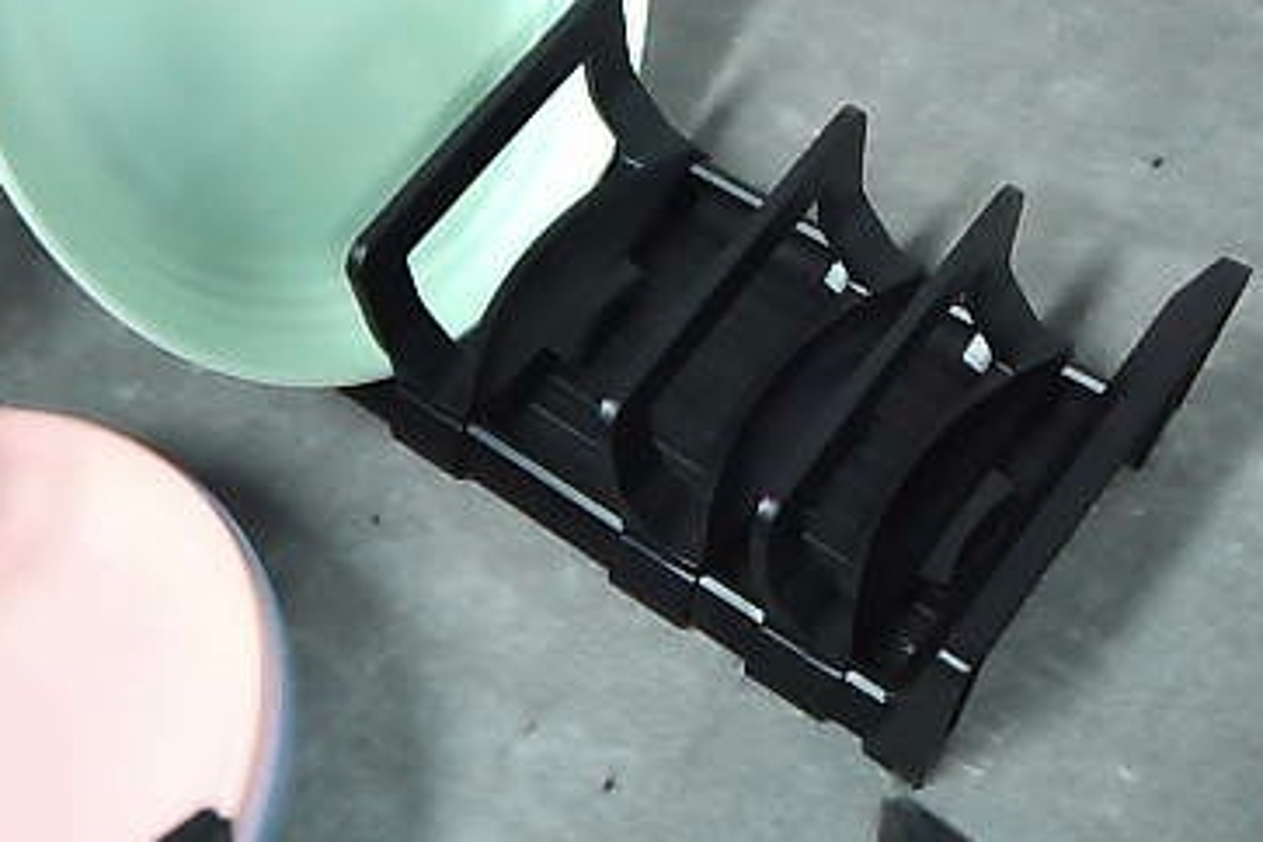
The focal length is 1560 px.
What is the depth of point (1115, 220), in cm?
44.5
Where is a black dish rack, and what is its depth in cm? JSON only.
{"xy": [833, 450], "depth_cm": 34.1}
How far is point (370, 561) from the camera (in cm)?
41.8
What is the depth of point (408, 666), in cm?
40.3
